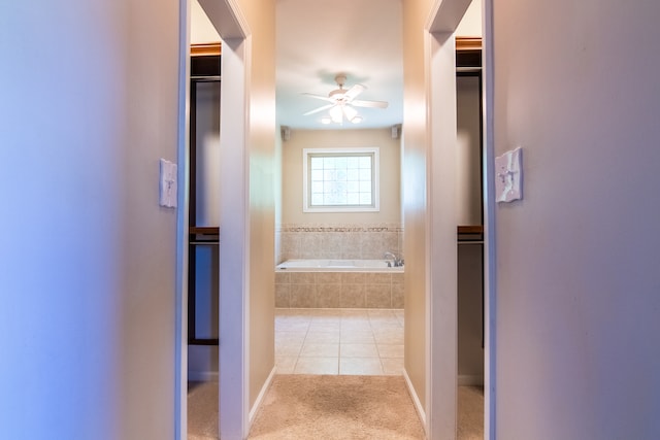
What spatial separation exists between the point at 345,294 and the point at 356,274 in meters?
0.29

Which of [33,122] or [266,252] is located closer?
[33,122]

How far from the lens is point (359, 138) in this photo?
17.5ft

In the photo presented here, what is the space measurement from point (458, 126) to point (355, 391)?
1.86 metres

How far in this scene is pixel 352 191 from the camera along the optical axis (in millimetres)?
5414

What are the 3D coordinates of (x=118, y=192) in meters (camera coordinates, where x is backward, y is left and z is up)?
(-0.71, 0.49, 0.06)

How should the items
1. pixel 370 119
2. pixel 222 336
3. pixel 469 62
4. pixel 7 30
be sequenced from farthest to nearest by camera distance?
pixel 370 119 → pixel 469 62 → pixel 222 336 → pixel 7 30

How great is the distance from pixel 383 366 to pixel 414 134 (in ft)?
5.59

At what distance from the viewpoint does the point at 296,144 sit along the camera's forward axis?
17.7 ft

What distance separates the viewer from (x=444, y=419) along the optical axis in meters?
1.48

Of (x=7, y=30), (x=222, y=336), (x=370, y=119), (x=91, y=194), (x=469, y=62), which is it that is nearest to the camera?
(x=7, y=30)

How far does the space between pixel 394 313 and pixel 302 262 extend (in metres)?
1.74

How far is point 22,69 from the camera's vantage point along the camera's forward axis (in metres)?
0.49

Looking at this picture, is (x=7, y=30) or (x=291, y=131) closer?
(x=7, y=30)

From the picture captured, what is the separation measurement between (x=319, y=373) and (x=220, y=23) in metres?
2.22

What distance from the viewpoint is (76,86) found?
0.60 meters

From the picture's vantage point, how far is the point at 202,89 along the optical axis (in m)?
2.09

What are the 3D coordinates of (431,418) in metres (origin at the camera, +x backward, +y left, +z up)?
(-1.48, -0.49, -0.96)

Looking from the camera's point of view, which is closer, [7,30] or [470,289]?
[7,30]

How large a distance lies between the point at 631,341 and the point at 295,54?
3279 mm

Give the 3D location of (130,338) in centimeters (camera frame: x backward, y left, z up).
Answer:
(-75, 48, -29)

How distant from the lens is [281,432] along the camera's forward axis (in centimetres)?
158

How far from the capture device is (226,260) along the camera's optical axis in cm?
155
